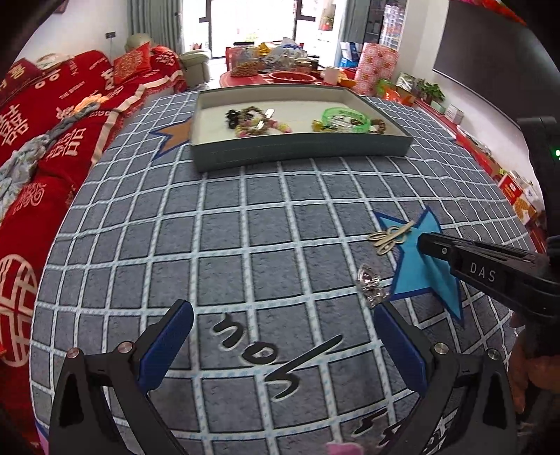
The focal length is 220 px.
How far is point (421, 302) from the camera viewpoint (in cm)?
14.2

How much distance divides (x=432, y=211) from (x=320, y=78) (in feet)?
3.707

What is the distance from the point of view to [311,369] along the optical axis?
0.375ft

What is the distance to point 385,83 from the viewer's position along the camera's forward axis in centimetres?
178.6

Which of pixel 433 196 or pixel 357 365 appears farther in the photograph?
pixel 433 196

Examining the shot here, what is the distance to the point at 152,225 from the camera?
0.168m

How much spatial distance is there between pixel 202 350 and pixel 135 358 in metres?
0.064

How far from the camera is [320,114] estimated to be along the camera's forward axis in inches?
12.47

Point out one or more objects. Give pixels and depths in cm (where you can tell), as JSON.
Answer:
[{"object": "cluttered red table", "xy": [280, 70]}, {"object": "red sofa", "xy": [53, 116]}, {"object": "checked grey tablecloth", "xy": [245, 224], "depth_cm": 17.4}]

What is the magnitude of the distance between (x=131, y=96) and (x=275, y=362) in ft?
4.938

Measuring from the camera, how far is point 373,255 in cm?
16.5

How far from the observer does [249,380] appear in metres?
0.108

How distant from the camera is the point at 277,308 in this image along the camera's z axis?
13.6 centimetres

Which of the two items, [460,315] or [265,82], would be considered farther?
[265,82]

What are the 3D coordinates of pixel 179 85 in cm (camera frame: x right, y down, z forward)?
(-104.1, -154.8, 157.9)

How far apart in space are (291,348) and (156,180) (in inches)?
8.31

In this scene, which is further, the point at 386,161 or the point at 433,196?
the point at 386,161

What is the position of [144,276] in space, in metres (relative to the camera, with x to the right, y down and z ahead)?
(-0.106, 0.029, 0.140)
